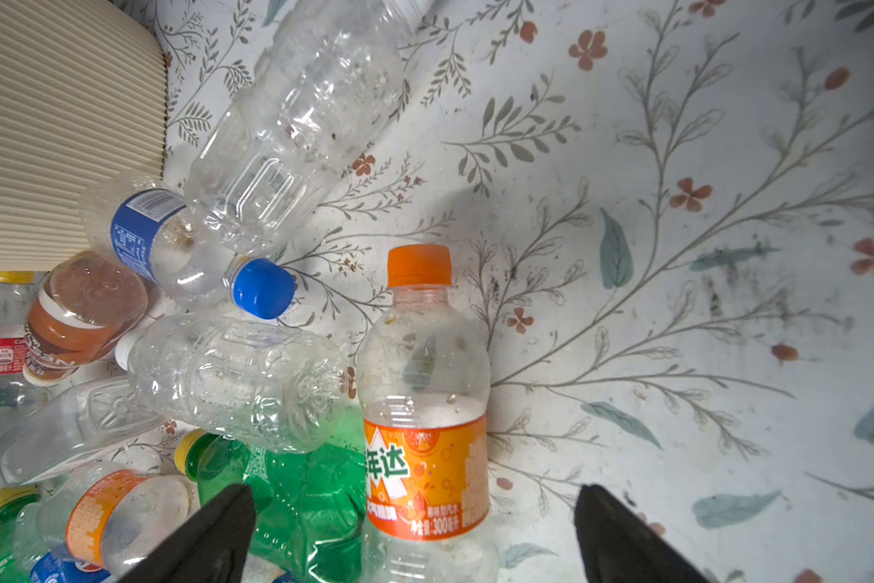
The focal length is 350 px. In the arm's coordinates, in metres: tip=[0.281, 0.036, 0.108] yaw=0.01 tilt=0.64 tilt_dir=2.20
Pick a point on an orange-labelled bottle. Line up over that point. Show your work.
Orange-labelled bottle: pixel (426, 432)
Where the gripper would land: (460, 443)
Offset right in the image ≈ -0.012 m
Offset up in the image ≈ 0.004 m
Image right, in the arm's axes = (cos(yaw), sin(yaw)) = (cos(0.01), sin(0.01)) = (1.000, 0.010)
Image up, in the arm's axes = (-sin(yaw), cos(yaw)) = (-0.010, 1.000)
Move = offset right × image right + offset up × image up = -0.012 × (1.000, 0.010) + 0.004 × (-0.010, 1.000) = (-0.012, 0.004) m
New position = tip + move = (0.281, 0.036) + (-0.012, 0.004) = (0.269, 0.040) m
Length of the move = √((-0.012)² + 0.004²) = 0.013 m
Lined up already (within 0.02 m)? 0.013 < 0.02, so yes
